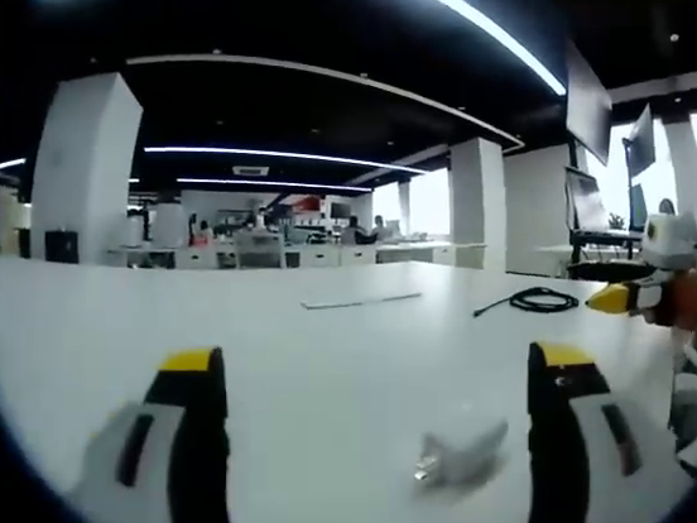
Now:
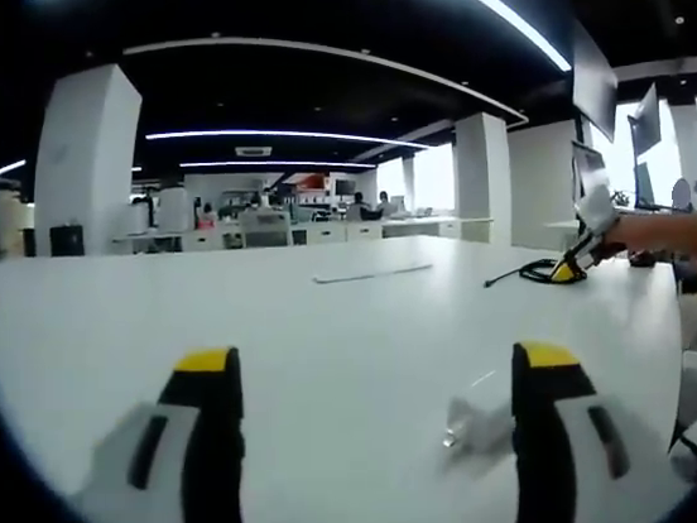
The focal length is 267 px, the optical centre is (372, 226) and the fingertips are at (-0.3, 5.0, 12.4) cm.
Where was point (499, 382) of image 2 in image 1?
[475, 417]
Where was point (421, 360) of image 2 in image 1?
[403, 390]
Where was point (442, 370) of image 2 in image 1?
[423, 400]
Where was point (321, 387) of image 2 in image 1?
[302, 412]
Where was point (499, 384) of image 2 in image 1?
[475, 419]
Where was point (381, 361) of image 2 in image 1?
[363, 390]
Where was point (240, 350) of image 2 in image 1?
[224, 350]
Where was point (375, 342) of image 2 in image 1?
[359, 371]
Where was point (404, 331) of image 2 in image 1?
[389, 360]
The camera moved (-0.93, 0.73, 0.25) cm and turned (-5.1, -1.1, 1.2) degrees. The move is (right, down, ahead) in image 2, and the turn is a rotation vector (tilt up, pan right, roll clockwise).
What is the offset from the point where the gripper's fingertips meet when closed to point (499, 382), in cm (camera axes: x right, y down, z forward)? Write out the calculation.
In image 1: (475, 417)
Lens distortion: too large to triangulate
Depth ≈ 13.4 cm
Right of the camera ≈ 8.1 cm
Down from the camera ≈ 9.9 cm
Offset = (right, down, depth) - fingertips = (8.1, 9.9, 13.4) - (-0.3, 5.0, 12.4) = (8.4, 4.9, 1.0) cm
Between the fingers? no
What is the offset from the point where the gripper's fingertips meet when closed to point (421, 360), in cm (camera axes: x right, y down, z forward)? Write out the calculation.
In image 1: (403, 390)
Lens distortion: too large to triangulate
Depth ≈ 23.7 cm
Right of the camera ≈ 4.9 cm
Down from the camera ≈ 13.3 cm
Offset = (right, down, depth) - fingertips = (4.9, 13.3, 23.7) - (-0.3, 5.0, 12.4) = (5.2, 8.3, 11.3) cm
Between the fingers? no
